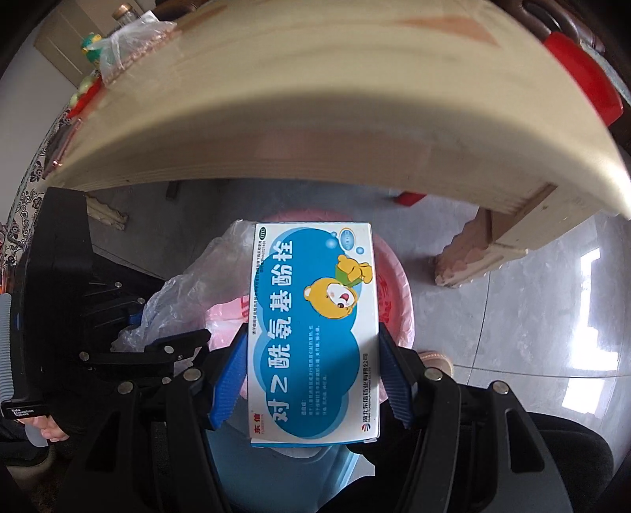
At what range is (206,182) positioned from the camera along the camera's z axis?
2.387 ft

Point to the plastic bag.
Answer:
(185, 291)

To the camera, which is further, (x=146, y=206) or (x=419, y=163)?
(x=146, y=206)

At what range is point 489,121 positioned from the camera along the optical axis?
0.267 feet

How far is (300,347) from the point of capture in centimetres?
10.5

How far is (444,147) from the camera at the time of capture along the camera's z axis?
0.372ft

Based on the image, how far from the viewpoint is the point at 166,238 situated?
0.712m

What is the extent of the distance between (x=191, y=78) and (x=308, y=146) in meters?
0.134

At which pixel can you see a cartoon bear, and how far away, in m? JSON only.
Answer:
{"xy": [324, 298], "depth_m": 0.112}

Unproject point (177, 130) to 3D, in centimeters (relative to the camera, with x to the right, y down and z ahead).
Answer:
(-10.2, -10.3, 14.2)

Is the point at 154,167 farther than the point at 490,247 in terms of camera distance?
No

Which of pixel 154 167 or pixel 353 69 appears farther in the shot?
pixel 154 167

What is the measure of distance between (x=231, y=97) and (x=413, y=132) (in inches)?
4.29

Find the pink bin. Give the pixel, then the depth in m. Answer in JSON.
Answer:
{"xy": [394, 300], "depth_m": 0.278}

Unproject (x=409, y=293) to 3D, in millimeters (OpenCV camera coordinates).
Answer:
(106, 29, 250)

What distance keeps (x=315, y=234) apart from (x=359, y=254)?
0.025 meters

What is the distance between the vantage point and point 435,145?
0.115 metres

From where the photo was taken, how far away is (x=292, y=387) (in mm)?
98

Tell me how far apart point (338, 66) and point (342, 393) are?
6.78 inches

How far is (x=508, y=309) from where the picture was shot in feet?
1.428
